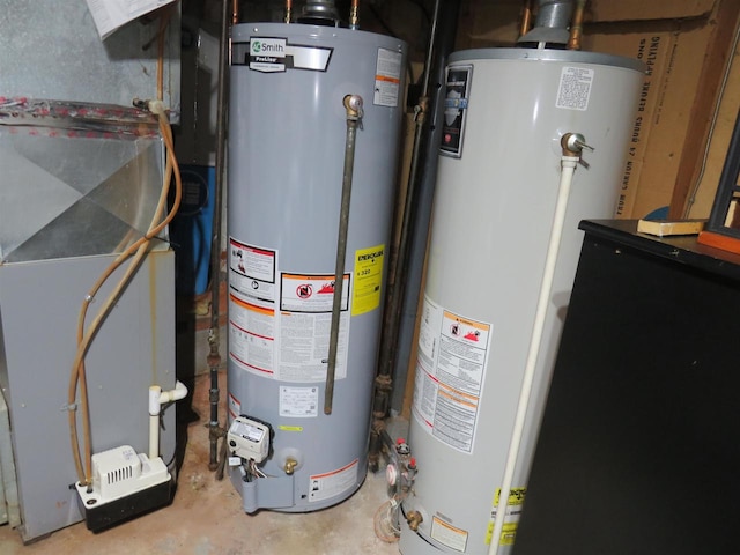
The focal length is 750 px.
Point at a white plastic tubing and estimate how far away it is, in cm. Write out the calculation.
Pixel: (156, 409)
Edges: (149, 458), (176, 382)
Size in the image = sqrt((176 - 149)^2 + (458 - 382)^2) = 81 px
Actual size ≈ 24.7 cm
Depth = focal length * actual size / size in the image = 750 * 24.7 / 81 = 228.7 cm
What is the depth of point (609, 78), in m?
1.74
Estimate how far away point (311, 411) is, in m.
2.27
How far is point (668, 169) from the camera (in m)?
2.10
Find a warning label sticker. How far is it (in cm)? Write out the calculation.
Pixel: (450, 375)
Edges: (449, 311), (451, 446)
Size in the image = sqrt((451 - 449)^2 + (446 - 311)^2) = 135 px
Actual size ≈ 36.7 cm
Depth = focal length * actual size / size in the image = 750 * 36.7 / 135 = 203.9 cm
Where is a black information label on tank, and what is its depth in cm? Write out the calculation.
Pixel: (279, 56)
Edges: (231, 52), (330, 58)
Size in the image = sqrt((330 - 231)^2 + (58 - 52)^2) = 99 px
Actual size ≈ 25.8 cm
Depth = focal length * actual size / size in the image = 750 * 25.8 / 99 = 195.5 cm
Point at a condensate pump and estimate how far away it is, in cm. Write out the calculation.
Pixel: (123, 487)
Edges: (82, 509), (165, 465)
Size in the image = sqrt((165 - 82)^2 + (509 - 465)^2) = 94 px
Actual size ≈ 27.9 cm
Depth = focal length * actual size / size in the image = 750 * 27.9 / 94 = 222.6 cm
